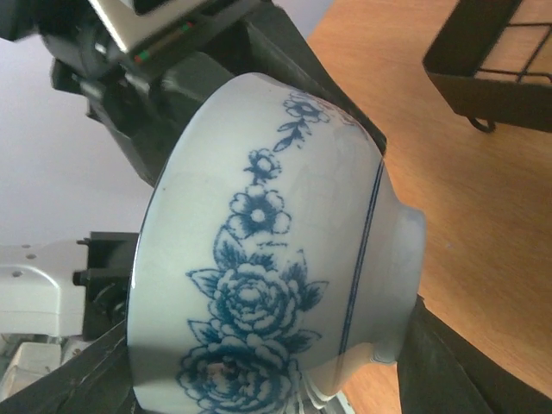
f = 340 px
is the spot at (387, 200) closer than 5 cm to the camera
no
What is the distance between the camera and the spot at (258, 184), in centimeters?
around 7.1 cm
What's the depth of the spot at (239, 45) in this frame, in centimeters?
around 14.6 cm
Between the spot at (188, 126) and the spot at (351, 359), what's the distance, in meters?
around 0.066 m
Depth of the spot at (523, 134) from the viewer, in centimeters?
around 22.2 cm
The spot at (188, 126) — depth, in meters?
around 0.076 m
